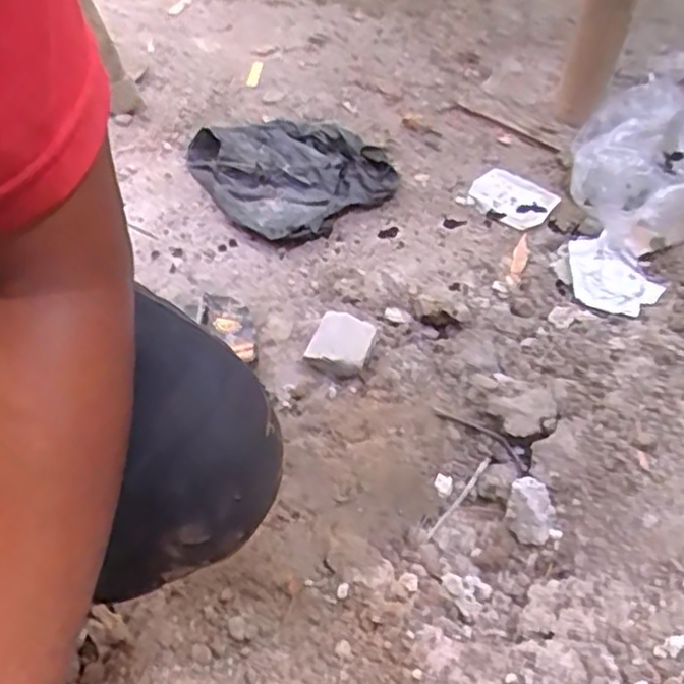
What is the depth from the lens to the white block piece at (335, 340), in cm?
76.6
